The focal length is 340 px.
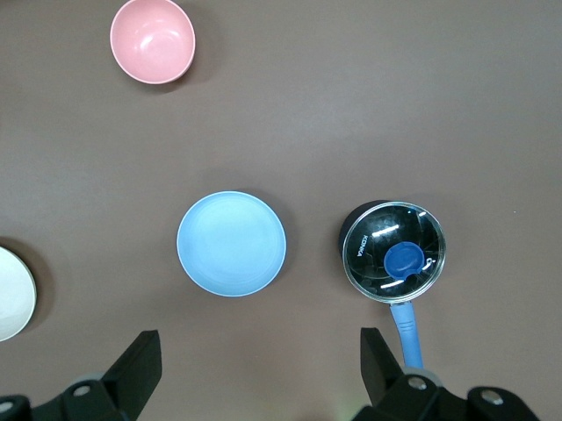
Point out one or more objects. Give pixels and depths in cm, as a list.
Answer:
- blue plate (231, 242): 64.4 cm

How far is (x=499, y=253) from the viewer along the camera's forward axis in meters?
0.639

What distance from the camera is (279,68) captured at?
59.7 cm

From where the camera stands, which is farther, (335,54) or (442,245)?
(335,54)

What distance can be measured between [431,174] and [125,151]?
56.4cm

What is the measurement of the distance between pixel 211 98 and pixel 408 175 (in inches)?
15.11

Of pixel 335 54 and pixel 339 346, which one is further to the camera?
pixel 339 346

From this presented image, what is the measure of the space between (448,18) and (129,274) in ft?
2.435

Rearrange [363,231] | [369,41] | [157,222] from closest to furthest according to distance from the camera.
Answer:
[363,231]
[369,41]
[157,222]

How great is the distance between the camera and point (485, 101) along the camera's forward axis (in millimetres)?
601

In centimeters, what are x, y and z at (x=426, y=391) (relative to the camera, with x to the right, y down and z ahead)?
(4.2, 5.3, 10.0)

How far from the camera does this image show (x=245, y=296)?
658mm

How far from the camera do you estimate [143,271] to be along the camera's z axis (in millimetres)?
652

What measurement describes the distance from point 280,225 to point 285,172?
9.9cm

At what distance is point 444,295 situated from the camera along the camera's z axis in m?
0.652

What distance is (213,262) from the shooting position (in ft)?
2.123

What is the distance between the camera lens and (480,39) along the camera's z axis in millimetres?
586

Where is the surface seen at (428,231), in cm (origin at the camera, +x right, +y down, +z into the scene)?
(23.1, 3.2, 54.1)
